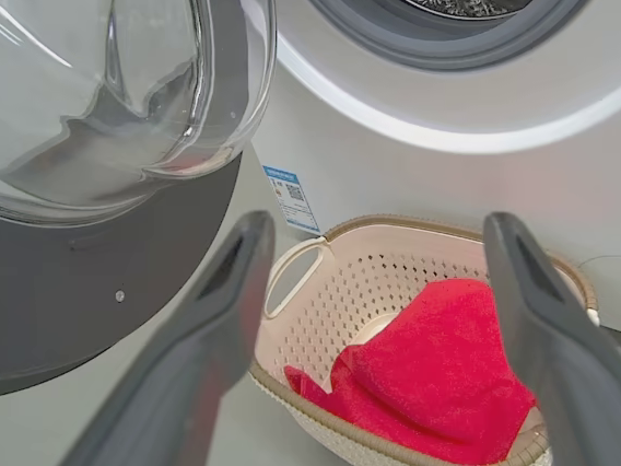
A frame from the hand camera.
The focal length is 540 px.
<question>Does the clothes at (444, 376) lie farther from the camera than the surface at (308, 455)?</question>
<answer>No</answer>
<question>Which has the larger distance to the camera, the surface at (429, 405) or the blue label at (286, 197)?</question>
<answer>The blue label at (286, 197)</answer>
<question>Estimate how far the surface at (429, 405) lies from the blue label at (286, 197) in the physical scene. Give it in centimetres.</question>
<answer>~38.6 cm</answer>
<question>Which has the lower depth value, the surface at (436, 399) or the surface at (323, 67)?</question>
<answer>The surface at (436, 399)</answer>
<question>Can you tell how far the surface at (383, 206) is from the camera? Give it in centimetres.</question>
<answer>~62.9 cm</answer>
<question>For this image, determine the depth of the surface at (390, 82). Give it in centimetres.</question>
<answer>~52.0 cm</answer>
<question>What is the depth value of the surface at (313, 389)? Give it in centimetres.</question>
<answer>~54.7 cm</answer>
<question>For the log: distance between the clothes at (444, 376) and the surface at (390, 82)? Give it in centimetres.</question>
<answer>~28.5 cm</answer>
